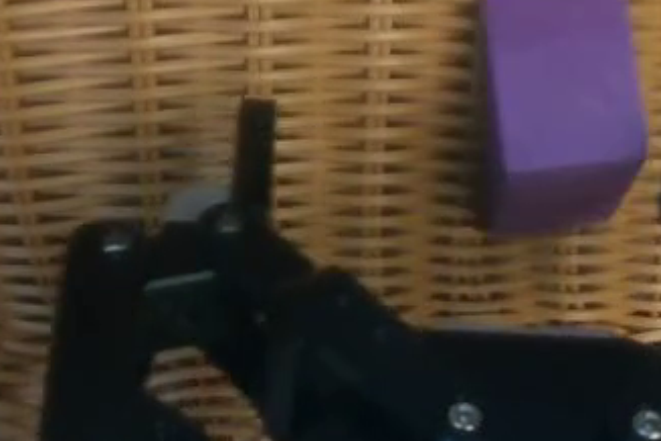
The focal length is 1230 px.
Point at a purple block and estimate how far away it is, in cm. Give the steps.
Location: (564, 104)
Edges: (487, 103), (639, 100)
Size in the image = sqrt((639 - 487)^2 + (103 - 100)^2) = 152 px
Physical size ≈ 3.1 cm
Depth = focal length * physical size / size in the image = 1230 * 3.1 / 152 = 25.1 cm
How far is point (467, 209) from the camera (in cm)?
29.1
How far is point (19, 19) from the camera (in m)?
0.260
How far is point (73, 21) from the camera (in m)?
0.261
